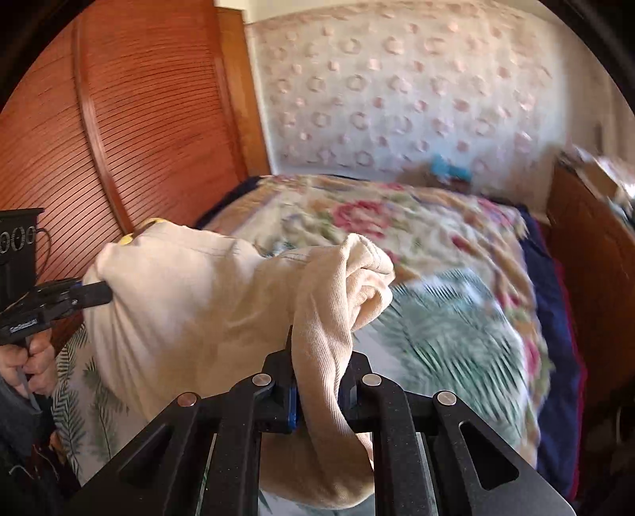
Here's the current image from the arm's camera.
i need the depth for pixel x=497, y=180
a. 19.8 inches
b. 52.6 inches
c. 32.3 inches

b.

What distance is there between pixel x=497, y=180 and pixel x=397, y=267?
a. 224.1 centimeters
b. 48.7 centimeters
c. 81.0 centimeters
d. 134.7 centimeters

d.

